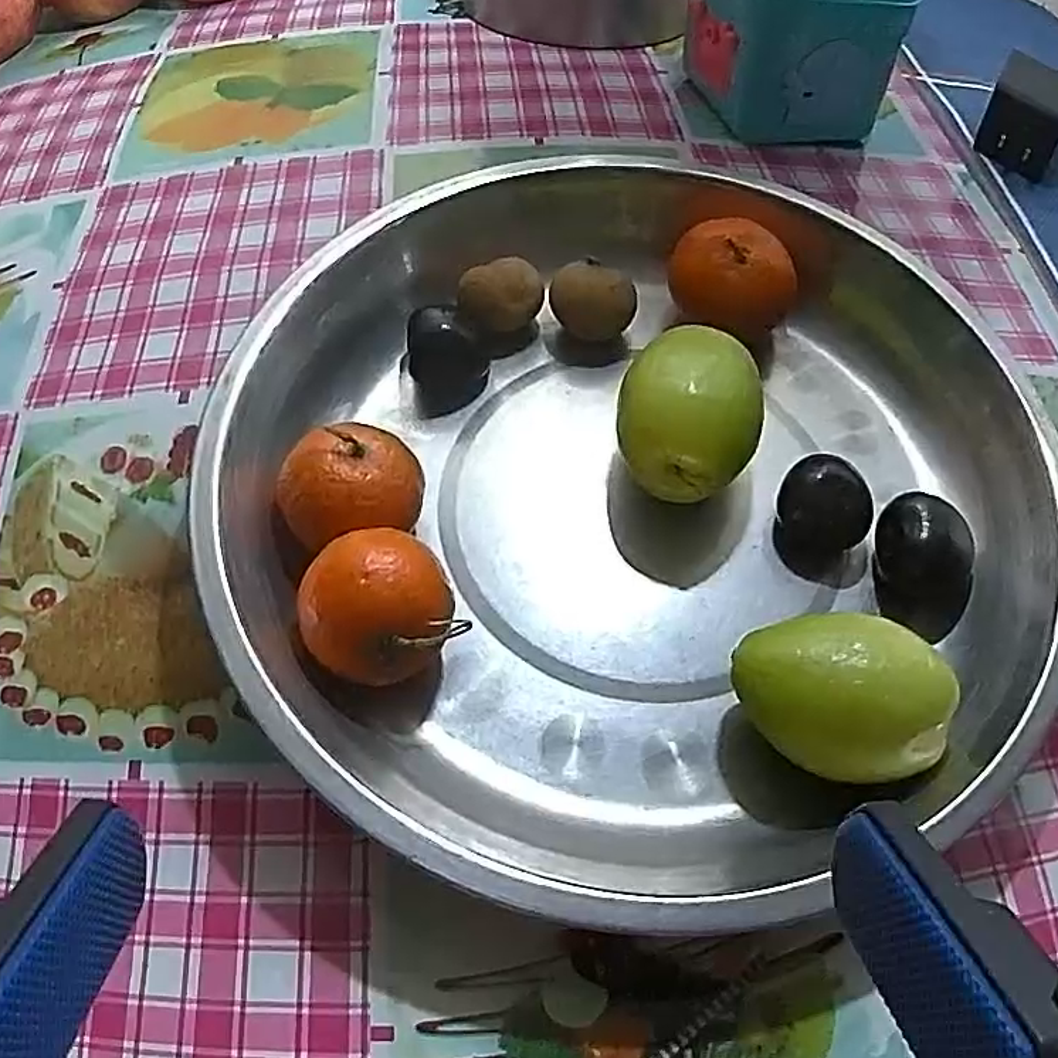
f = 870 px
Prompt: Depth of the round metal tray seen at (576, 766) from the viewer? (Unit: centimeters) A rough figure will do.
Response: about 20 centimeters

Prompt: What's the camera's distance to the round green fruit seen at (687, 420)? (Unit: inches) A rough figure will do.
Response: about 8 inches

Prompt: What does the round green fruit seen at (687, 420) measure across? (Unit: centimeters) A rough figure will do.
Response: about 4 centimeters

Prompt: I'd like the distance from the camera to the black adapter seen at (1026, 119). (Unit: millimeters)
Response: about 296 millimeters

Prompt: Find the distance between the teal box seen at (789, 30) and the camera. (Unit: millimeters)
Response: about 266 millimeters

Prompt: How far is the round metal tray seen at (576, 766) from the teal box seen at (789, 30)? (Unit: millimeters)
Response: about 272 millimeters

